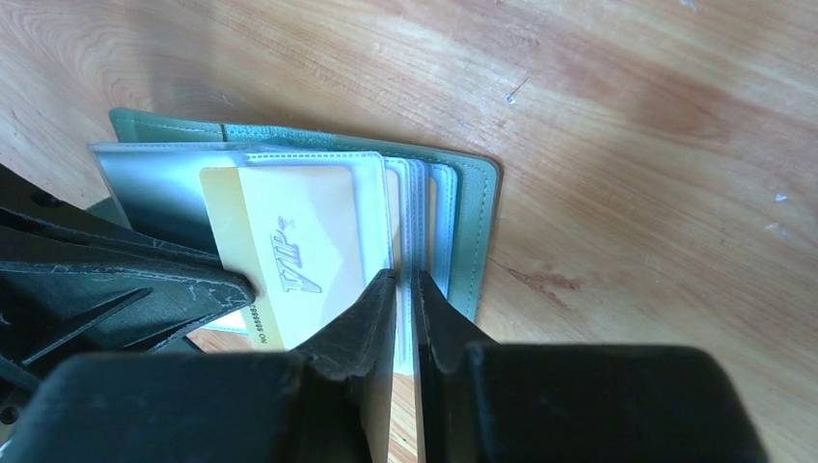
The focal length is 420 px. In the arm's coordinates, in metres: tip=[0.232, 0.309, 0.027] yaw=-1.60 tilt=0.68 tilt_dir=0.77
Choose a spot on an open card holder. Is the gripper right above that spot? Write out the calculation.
Open card holder: at (475, 206)
Spot straight below the gripper: (411, 260)
Offset right in the image: about 0.027 m
Offset up in the image: about 0.029 m
Image right, in the arm's axes = (cos(yaw), sin(yaw)) = (cos(-1.60), sin(-1.60)) = (-0.029, -1.000)
Image up, in the arm's axes = (-sin(yaw), cos(yaw)) = (1.000, -0.029)
Move = offset right * image right + offset up * image up = 0.027 * (-0.029, -1.000) + 0.029 * (1.000, -0.029) = (0.028, -0.028) m
Target = tip + move = (0.232, 0.309) + (0.028, -0.028) = (0.260, 0.281) m
Length of the move = sqrt(0.028^2 + (-0.028)^2) = 0.040 m
Lined up (within 0.02 m)? 0.040 >= 0.02, so no
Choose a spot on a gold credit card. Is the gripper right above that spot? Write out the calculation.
Gold credit card: at (290, 242)
Spot straight below the gripper: (411, 260)
Offset right in the image: about -0.034 m
Offset up in the image: about 0.012 m
Image right, in the arm's axes = (cos(yaw), sin(yaw)) = (cos(-1.60), sin(-1.60)) = (-0.029, -1.000)
Image up, in the arm's axes = (-sin(yaw), cos(yaw)) = (1.000, -0.029)
Move = offset right * image right + offset up * image up = -0.034 * (-0.029, -1.000) + 0.012 * (1.000, -0.029) = (0.013, 0.034) m
Target = tip + move = (0.232, 0.309) + (0.013, 0.034) = (0.245, 0.343) m
Length of the move = sqrt(0.013^2 + 0.034^2) = 0.036 m
Lined up (within 0.02 m)? 0.036 >= 0.02, so no
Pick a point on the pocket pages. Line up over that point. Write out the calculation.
Pocket pages: at (417, 188)
Spot straight below the gripper: (411, 260)
Offset right in the image: about 0.010 m
Offset up in the image: about 0.035 m
Image right, in the arm's axes = (cos(yaw), sin(yaw)) = (cos(-1.60), sin(-1.60)) = (-0.029, -1.000)
Image up, in the arm's axes = (-sin(yaw), cos(yaw)) = (1.000, -0.029)
Move = offset right * image right + offset up * image up = 0.010 * (-0.029, -1.000) + 0.035 * (1.000, -0.029) = (0.035, -0.011) m
Target = tip + move = (0.232, 0.309) + (0.035, -0.011) = (0.267, 0.298) m
Length of the move = sqrt(0.035^2 + (-0.011)^2) = 0.037 m
Lined up already (within 0.02 m)? 0.037 >= 0.02, so no
